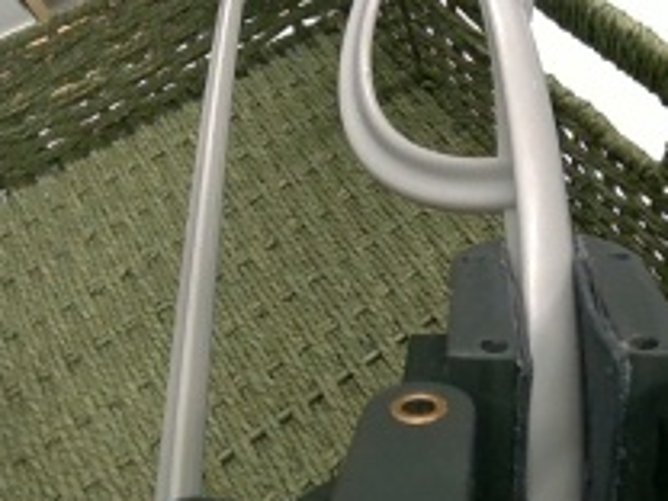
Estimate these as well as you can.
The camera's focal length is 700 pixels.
Query: Give the 3D distance separating the surface at (107, 136) and the surface at (226, 203).
(A) 3.0 inches
(B) 13.7 inches
(C) 6.4 inches
(D) 29.0 inches
Result: (A) 3.0 inches
Query: What is the depth value of the surface at (216, 448)?
(A) 5.1 inches
(B) 2.5 inches
(C) 20.9 inches
(D) 10.3 inches
Result: (D) 10.3 inches
Query: Depth to the surface at (62, 252), please.
(A) 26.5 inches
(B) 6.4 inches
(C) 53.9 inches
(D) 13.0 inches
Result: (D) 13.0 inches
